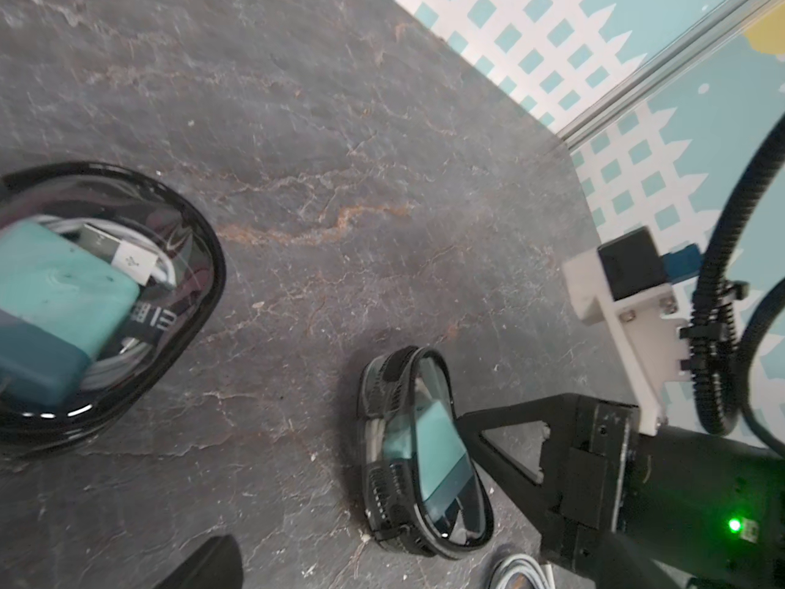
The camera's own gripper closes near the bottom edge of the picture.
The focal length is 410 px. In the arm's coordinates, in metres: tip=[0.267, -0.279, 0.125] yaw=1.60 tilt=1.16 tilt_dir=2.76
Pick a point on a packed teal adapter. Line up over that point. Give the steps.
Packed teal adapter: pixel (23, 314)
Where the gripper would land: (224, 570)
Gap right in the picture: about -0.089 m
Gap up in the picture: about 0.062 m
Picture right, in the arm's axes = (cos(yaw), sin(yaw)) = (cos(1.60), sin(1.60)) = (-0.029, 1.000)
Picture up, in the arm's axes = (-sin(yaw), cos(yaw)) = (-1.000, -0.029)
Move = gap right * picture right + gap up * picture up = -0.089 * (-0.029, 1.000) + 0.062 * (-1.000, -0.029) = (-0.059, -0.091) m
Goal = tip + move = (0.267, -0.279) + (-0.059, -0.091) = (0.208, -0.370) m
Length of the move = sqrt((-0.059)^2 + (-0.091)^2) = 0.108 m
Already lined up (within 0.02 m)? 0.108 >= 0.02, so no
